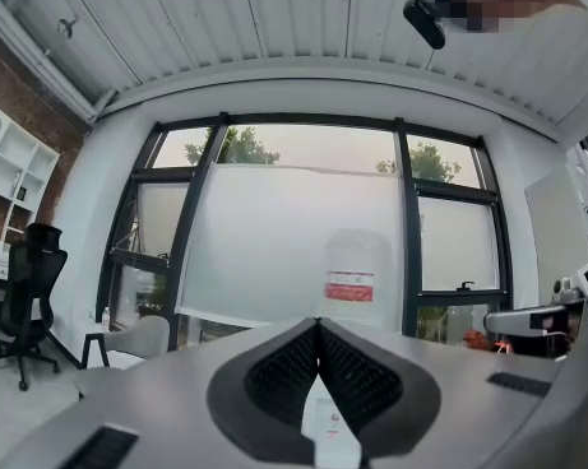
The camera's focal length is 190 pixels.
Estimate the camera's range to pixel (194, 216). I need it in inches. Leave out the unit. 58.9
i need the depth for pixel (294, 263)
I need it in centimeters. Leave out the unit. 132.2
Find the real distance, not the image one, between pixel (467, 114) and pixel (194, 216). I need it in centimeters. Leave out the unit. 255.4
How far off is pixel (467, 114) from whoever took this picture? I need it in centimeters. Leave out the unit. 114.0
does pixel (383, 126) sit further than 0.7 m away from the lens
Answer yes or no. Yes
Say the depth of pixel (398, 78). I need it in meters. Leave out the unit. 1.126
